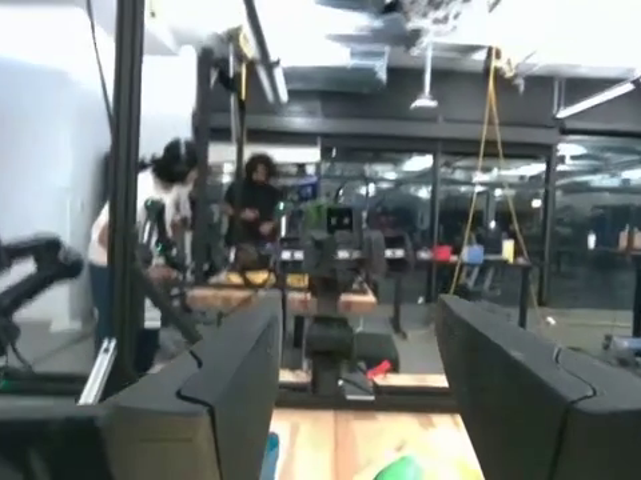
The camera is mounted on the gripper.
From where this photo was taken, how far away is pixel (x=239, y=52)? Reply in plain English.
In camera coordinates, pixel (x=239, y=52) has a depth of 436 centimetres.
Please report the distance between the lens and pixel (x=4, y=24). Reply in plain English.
In camera coordinates, pixel (x=4, y=24) has a depth of 385 centimetres.
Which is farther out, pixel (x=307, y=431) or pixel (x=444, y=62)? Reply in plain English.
Of pixel (x=307, y=431) and pixel (x=444, y=62), the one with the larger depth is pixel (x=444, y=62).
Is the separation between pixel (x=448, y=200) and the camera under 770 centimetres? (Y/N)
Y
